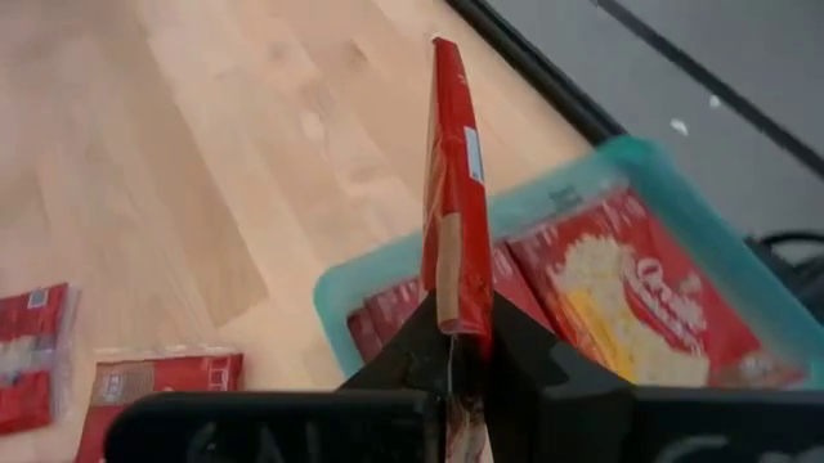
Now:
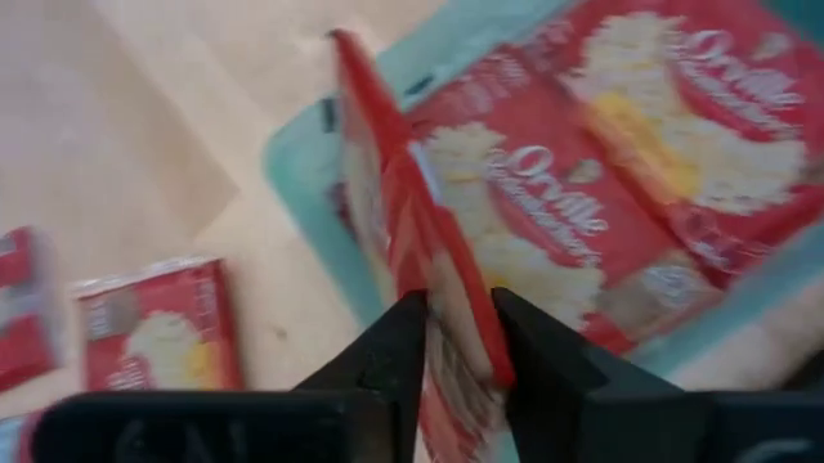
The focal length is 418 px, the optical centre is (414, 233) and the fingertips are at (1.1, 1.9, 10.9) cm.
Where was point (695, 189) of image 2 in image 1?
[634, 377]
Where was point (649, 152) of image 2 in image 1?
[604, 342]
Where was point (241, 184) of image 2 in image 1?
[272, 293]
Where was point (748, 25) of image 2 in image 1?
[677, 264]
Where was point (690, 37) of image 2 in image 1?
[638, 263]
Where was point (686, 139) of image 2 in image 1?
[631, 337]
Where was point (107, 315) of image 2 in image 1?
[121, 384]
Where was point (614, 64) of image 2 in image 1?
[585, 270]
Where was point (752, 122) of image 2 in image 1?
[676, 334]
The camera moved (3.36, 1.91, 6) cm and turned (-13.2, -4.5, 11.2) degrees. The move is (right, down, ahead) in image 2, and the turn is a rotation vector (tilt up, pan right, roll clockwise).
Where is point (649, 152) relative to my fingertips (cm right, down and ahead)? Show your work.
Same point in image 1: (604, 342)
Lens distortion: small
With the camera's turn undone = (604, 342) rotated by (13.2, 4.5, -11.2) degrees = (649, 204)
Parallax in y = 204 − 152 = 52 px
Pixels from centre = 204 − 233 = -29 px
Depth = (focal length × move down − pixels from centre × move ahead) / parallax = (418 × 1.91 − (-29) × 6) / 52 = (798.38 − (-174)) / 52 = 972.38 / 52 = 18.7 cm
Right of the camera = (x − centre x) × depth / focal length = (649 − 414) × 18.7 / 418 = 10.5 cm
Down from the camera = (y − centre y) × depth / focal length = (152 − 233) × 18.7 / 418 = -3.6 cm
From the fingertips = (right, down, depth) − fingertips = (10.5, -3.6, 18.7) − (1.1, 1.9, 10.9) = (9.4, -5.5, 7.8) cm
Between the fingers? no
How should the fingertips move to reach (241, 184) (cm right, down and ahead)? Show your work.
Same point in image 1: (272, 293)
Lens distortion: small
With the camera's turn undone = (272, 293) rotated by (13.2, 4.5, -11.2) degrees = (314, 219)
Parallax in x = 314 − 241 = 73 px
Pixels from centre = 314 − 414 = -100 px
Depth = (focal length × move right − pixels from centre × move ahead) / parallax = (418 × 3.36 − (-100) × 6) / 73 = (1404.48 − (-600)) / 73 = 2004.48 / 73 = 27.5 cm
Right of the camera ≈ -11.5 cm
Down from the camera ≈ -3.2 cm
From the fingertips = (right, down, depth) − fingertips = (-11.5, -3.2, 27.5) − (1.1, 1.9, 10.9) = (-12.6, -5.1, 16.6) cm
Between the fingers? no
